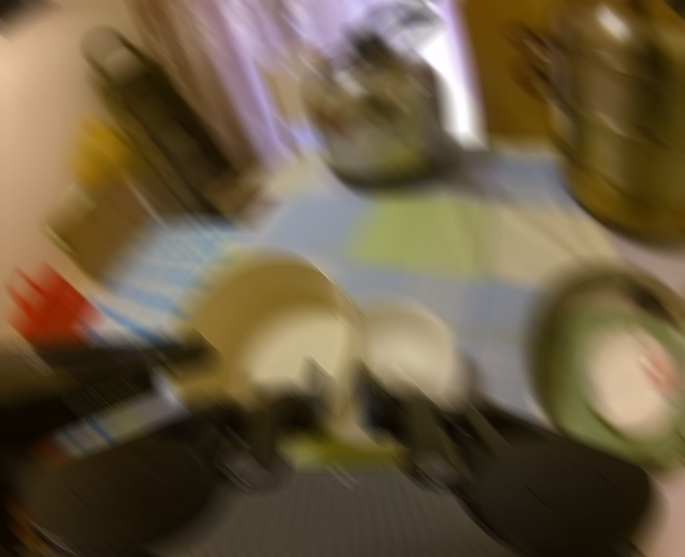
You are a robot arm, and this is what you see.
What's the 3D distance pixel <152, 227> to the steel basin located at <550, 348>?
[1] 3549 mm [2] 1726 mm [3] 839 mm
[2] 1726 mm
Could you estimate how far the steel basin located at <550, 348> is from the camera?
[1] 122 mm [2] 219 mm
[2] 219 mm
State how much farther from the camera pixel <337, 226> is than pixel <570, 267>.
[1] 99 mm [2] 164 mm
[2] 164 mm
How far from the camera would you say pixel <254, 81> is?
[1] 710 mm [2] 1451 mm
[2] 1451 mm
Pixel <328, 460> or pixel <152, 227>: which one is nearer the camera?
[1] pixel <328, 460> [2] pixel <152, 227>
[1] pixel <328, 460>
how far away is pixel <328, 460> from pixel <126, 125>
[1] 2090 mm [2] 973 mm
[1] 2090 mm
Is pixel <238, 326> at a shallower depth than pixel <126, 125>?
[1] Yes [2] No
[1] Yes
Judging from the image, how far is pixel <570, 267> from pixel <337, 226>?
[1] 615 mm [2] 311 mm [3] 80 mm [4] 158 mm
[2] 311 mm
